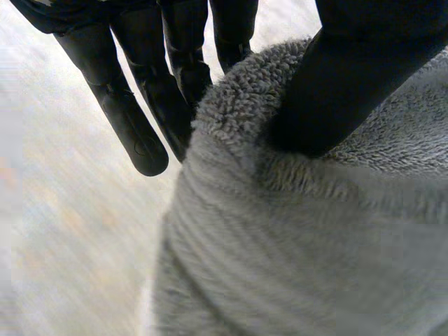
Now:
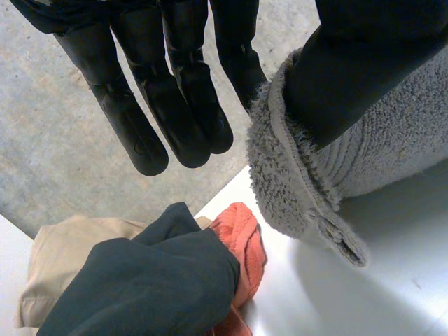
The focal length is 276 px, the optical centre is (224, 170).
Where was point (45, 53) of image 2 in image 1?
[80, 190]
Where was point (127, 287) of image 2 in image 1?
out of view
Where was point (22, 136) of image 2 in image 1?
[25, 283]
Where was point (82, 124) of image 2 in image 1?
[100, 272]
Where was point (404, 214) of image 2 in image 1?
out of view
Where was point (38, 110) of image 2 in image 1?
[54, 253]
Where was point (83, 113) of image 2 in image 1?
[104, 259]
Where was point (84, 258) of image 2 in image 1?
out of view
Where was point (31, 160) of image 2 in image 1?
[26, 316]
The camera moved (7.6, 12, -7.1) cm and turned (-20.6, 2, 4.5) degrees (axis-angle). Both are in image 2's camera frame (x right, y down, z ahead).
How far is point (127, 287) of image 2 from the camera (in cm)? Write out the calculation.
Match in image 1: out of view, so can't triangulate
Estimated depth ≈ 20.1 cm
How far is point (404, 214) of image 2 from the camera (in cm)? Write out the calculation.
Match in image 1: out of view, so can't triangulate
Estimated depth ≈ 23.6 cm
